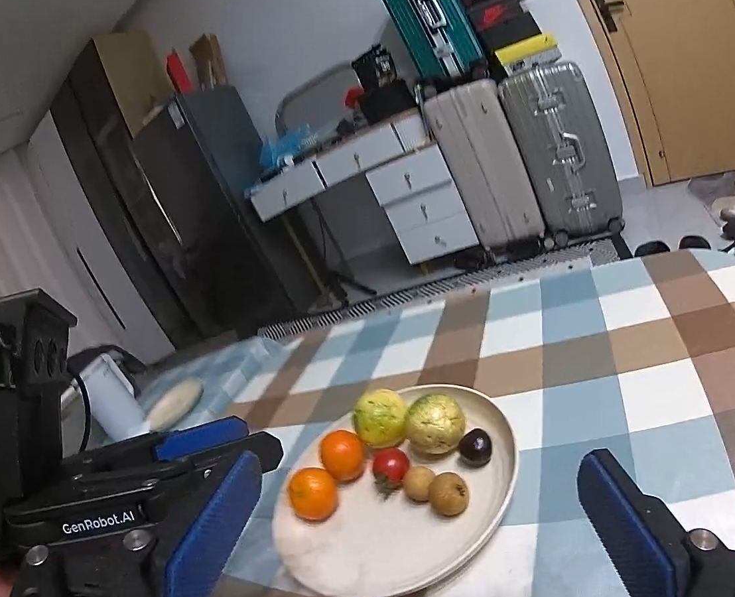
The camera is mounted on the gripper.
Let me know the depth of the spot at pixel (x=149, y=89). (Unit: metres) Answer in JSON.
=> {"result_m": 2.46}
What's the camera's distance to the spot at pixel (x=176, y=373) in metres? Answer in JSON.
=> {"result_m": 1.32}
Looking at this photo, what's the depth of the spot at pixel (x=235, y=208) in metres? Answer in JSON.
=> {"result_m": 2.24}
